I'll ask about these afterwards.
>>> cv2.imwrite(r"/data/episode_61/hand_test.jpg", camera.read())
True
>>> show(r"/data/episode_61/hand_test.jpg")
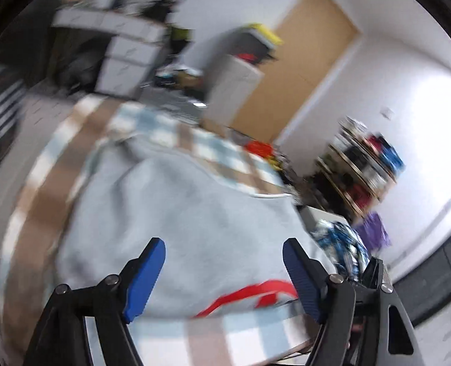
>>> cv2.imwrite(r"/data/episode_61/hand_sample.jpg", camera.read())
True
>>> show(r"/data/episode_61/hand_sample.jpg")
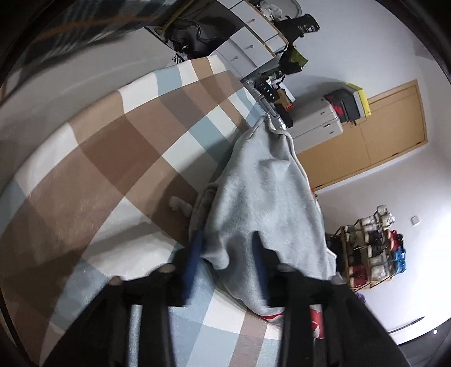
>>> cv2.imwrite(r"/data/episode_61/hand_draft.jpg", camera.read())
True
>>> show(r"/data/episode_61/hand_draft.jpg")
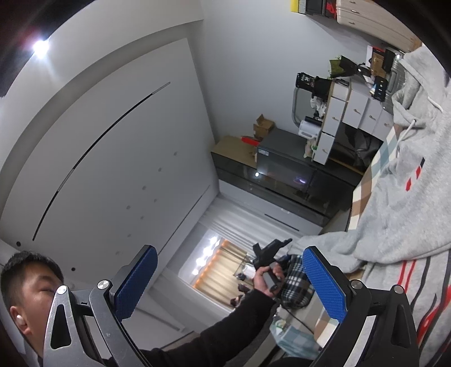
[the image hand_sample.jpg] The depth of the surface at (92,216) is 0.103 m.
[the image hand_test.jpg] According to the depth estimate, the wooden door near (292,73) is 1.816 m from the camera.
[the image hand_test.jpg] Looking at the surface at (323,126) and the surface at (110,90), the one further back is the surface at (323,126).
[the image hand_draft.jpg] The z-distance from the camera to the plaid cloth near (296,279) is 0.465 m.
